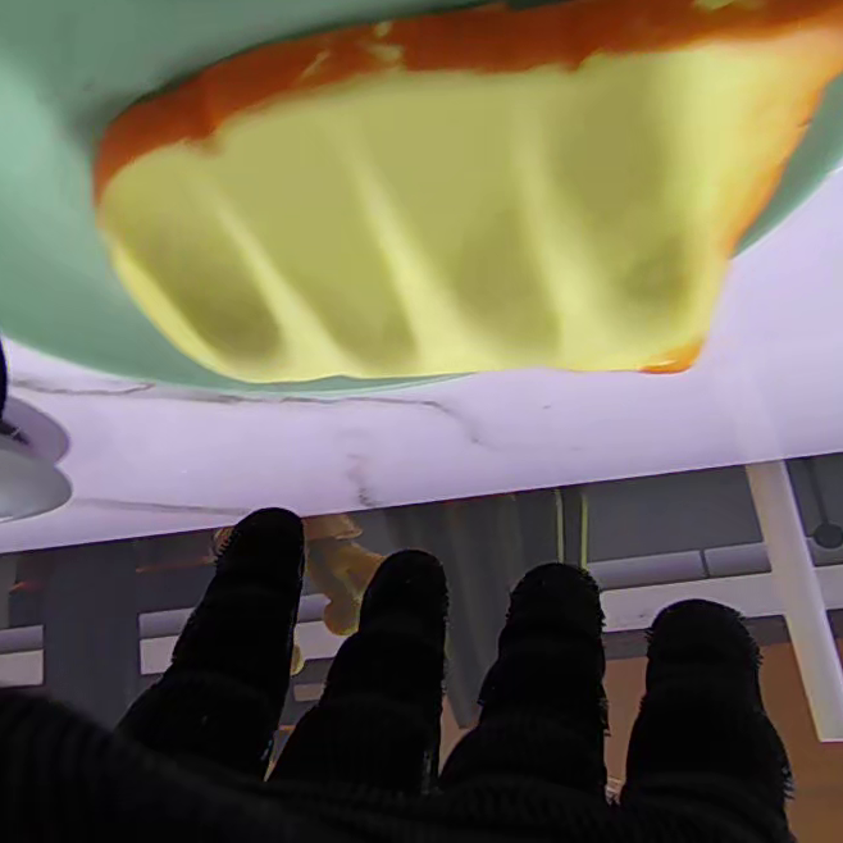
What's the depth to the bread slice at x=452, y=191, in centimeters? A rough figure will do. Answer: 13
